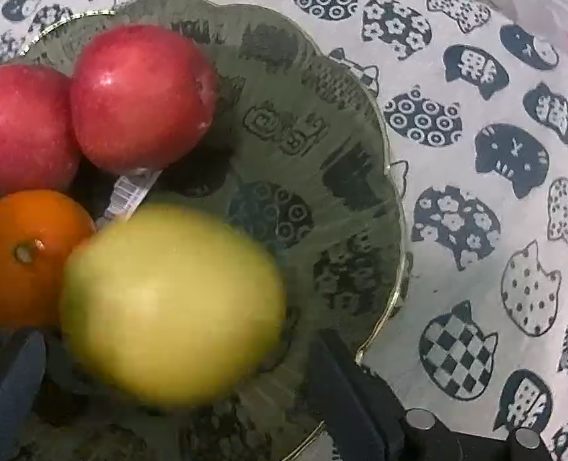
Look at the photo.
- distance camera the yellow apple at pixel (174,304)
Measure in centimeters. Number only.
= 11.5
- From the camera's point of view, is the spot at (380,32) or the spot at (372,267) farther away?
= spot at (380,32)
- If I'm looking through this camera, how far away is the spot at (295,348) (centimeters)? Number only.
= 16.5
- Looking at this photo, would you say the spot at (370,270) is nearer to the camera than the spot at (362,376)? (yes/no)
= no
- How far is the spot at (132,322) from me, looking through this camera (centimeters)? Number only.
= 11.2
